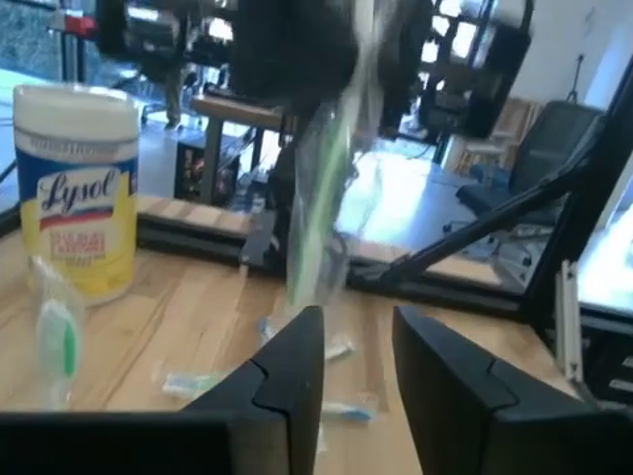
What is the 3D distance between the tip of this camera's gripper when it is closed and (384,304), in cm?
48.5

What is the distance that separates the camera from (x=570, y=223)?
53.9cm

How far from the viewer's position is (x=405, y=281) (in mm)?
608

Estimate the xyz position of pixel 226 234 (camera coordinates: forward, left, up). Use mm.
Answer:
(633, 133, 5)

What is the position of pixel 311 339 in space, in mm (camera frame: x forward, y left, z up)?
(83, 1, -20)

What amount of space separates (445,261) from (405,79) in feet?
1.884

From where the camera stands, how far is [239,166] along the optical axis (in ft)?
8.609

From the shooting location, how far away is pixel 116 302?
47.3 cm

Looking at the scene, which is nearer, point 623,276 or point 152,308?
point 152,308

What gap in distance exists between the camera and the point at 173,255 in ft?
1.932

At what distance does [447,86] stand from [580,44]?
4759mm

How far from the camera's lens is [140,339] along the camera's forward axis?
42.8 centimetres

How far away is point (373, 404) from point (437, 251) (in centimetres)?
24.0

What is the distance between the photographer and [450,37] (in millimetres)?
192

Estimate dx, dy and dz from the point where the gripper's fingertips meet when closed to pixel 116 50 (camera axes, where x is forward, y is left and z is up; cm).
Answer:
(7.6, 9.8, 10.1)

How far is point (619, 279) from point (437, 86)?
11.863ft

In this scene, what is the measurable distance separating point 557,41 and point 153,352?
15.449 feet

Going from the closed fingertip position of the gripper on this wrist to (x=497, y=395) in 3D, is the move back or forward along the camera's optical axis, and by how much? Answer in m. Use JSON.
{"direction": "back", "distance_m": 0.048}

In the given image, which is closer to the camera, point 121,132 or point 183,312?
point 121,132

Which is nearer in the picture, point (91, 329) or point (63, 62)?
point (91, 329)

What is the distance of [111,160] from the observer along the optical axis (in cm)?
40.5

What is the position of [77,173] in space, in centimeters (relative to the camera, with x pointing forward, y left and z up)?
(39.2, 21.9, 5.8)

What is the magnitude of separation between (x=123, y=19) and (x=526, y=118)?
4.744 meters

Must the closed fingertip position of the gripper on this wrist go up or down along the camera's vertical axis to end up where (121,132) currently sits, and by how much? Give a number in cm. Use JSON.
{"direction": "up", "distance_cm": 11.9}

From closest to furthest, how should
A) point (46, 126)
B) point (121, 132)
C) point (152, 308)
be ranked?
point (46, 126) → point (121, 132) → point (152, 308)

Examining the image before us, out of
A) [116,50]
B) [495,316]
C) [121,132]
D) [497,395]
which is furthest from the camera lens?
[495,316]

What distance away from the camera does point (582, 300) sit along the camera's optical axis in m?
0.667
